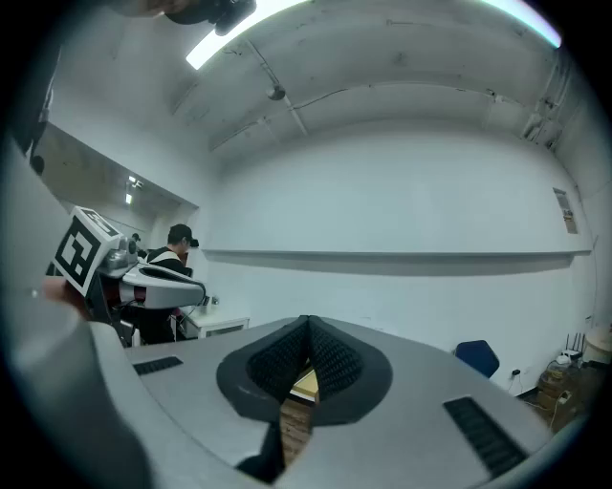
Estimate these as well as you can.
Guess how far the surface at column 431, row 226 is from the lens. Measure in metres.
0.85 m
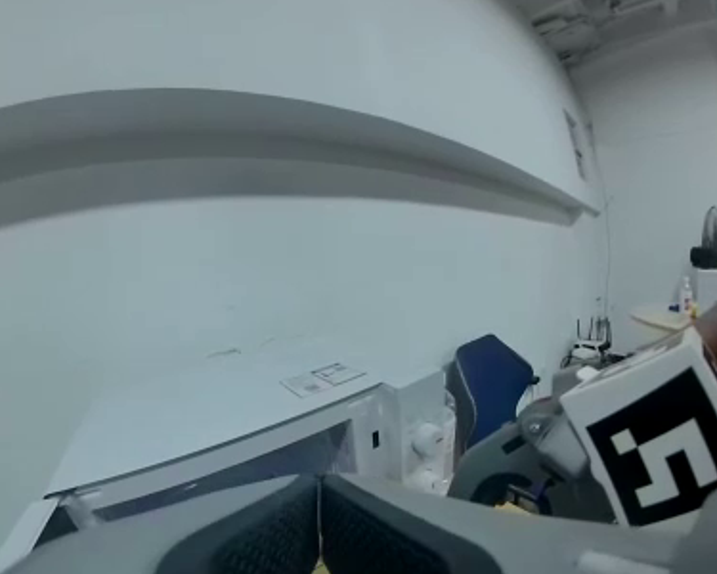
Guess how far the surface at column 425, row 385 is from the lens. Measure in metres.
0.32 m
